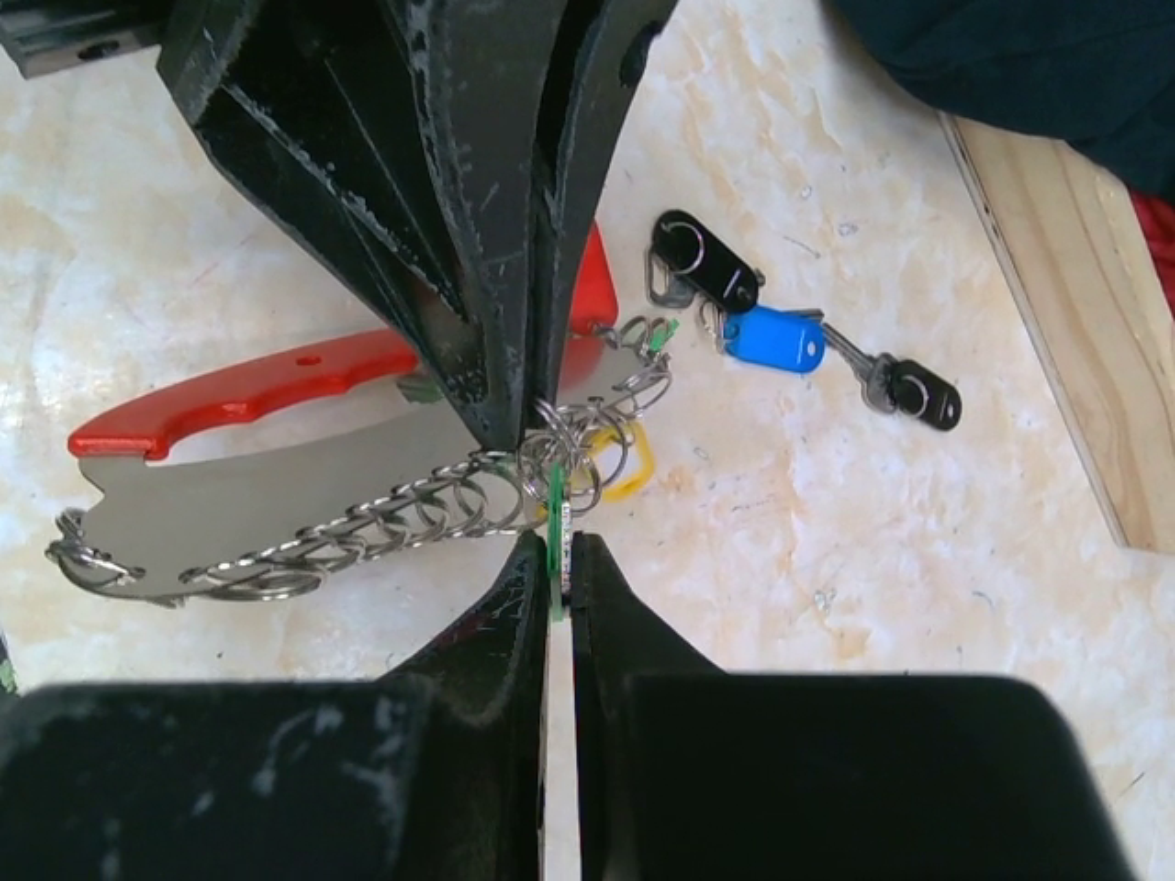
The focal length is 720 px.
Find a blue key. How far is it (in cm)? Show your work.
Pixel: (768, 338)
Opposite edges: (767, 366), (780, 313)
Span in pixels = √((780 - 767)² + (366 - 313)²) = 55 px
Actual span ≈ 2.1 cm
Depth = focal length · actual span / span in pixels = 720 · 2.1 / 55 = 27.5 cm
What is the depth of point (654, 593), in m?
0.267
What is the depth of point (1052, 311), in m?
0.333
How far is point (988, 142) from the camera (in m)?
0.307
